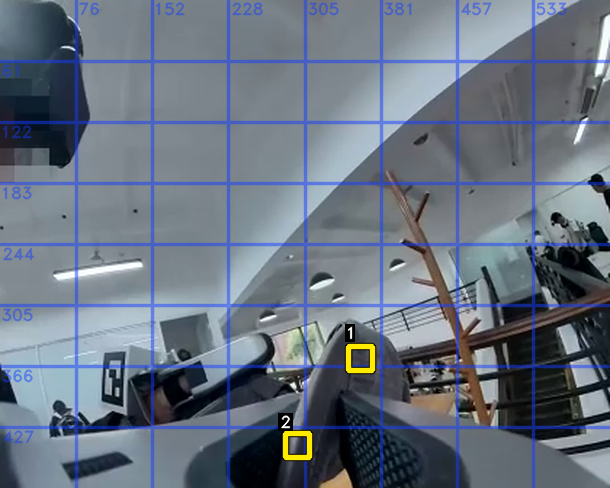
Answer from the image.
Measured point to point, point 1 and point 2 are 0.052 m apart.
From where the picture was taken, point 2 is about 0.052 m away.
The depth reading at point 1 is 0.093 m.
